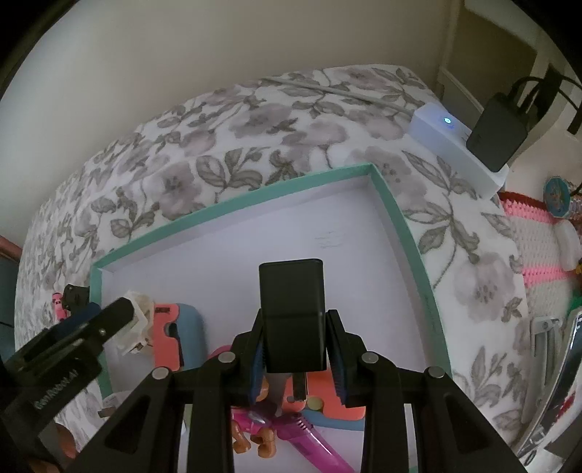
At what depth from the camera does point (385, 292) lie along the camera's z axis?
0.15 metres

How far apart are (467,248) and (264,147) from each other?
0.21m

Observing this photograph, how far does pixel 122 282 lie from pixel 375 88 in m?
0.39

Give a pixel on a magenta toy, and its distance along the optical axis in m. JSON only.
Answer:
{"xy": [291, 433], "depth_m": 0.103}

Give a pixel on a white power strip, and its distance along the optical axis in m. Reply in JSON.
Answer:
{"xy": [455, 146], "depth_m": 0.153}

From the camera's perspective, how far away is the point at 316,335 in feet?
0.29

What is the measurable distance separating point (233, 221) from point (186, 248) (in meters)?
0.05

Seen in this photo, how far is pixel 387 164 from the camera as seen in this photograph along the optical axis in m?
0.18

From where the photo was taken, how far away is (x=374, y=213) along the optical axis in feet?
0.55

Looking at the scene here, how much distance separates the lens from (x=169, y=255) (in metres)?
0.18

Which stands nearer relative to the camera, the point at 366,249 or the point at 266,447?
the point at 266,447

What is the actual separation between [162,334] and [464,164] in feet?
1.00

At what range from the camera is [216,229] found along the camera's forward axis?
0.590ft

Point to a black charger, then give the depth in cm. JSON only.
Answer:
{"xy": [291, 306], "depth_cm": 9.4}

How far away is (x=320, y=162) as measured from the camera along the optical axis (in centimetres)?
18.9

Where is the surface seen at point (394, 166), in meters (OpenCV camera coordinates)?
(0.093, -0.084, 0.181)

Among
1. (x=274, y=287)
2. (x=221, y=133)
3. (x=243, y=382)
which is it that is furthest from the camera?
(x=221, y=133)

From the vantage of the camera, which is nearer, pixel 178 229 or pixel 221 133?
pixel 178 229

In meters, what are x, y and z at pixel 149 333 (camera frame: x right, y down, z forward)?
(-0.117, 0.061, 0.145)

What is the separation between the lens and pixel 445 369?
0.356 feet
